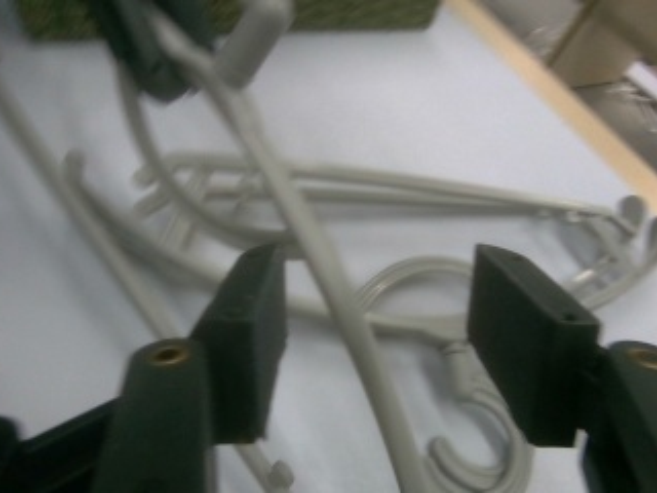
Question: How far are the surface at (x=508, y=114) and the surface at (x=481, y=288) from each other? Answer in a sentence.
Answer: The direct distance between the surface at (x=508, y=114) and the surface at (x=481, y=288) works out to 38 centimeters.

Question: Does the surface at (x=109, y=354) fall at a range of less than 40 centimeters from the camera? Reply YES or NO.
Answer: YES.

Question: ok so the surface at (x=590, y=399) and the surface at (x=9, y=126), which one is further away from the camera in this shot
Answer in a sentence.
Answer: Between the surface at (x=9, y=126) and the surface at (x=590, y=399), the one that lies farther from the camera is the surface at (x=9, y=126).

Question: From this vantage point, how far off is the surface at (x=508, y=114)? Answer in a sentence.
Answer: In camera coordinates, the surface at (x=508, y=114) has a depth of 42 centimeters.

Question: how far away is the surface at (x=633, y=136) from the camera in this shot
Answer in a sentence.
Answer: The camera is separated from the surface at (x=633, y=136) by 173 centimeters.

Question: camera to the surface at (x=481, y=288) longer than camera to the surface at (x=543, y=305)? Reply YES or NO.
Answer: YES.

